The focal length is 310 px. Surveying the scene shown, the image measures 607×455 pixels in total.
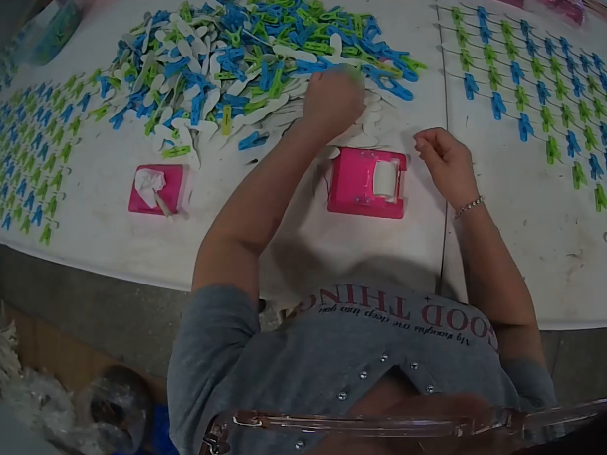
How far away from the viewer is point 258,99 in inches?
19.54

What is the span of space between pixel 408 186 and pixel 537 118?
1.002 ft

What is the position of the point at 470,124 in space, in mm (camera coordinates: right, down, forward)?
(278, -180, 439)

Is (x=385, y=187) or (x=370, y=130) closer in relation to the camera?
(x=385, y=187)

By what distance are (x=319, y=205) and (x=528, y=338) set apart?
1.193ft

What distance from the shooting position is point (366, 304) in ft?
0.935

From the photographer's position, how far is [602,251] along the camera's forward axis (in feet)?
1.182

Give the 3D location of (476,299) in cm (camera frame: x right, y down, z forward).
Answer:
(24.5, 10.1, 37.4)

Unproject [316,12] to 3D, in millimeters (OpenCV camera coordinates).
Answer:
(18, -448, 519)

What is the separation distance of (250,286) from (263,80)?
1.153ft

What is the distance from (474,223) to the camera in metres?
0.360

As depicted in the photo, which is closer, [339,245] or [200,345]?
[200,345]

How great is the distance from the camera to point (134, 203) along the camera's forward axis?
0.520m

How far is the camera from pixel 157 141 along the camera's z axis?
20.59 inches

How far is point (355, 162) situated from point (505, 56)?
414 mm

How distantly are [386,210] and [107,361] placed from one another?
1.677 meters

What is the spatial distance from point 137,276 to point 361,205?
1.386ft

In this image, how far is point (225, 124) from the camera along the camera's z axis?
0.491m

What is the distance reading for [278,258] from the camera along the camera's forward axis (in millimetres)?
467

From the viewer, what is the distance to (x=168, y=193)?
0.510m

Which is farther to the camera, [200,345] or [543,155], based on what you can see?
[543,155]
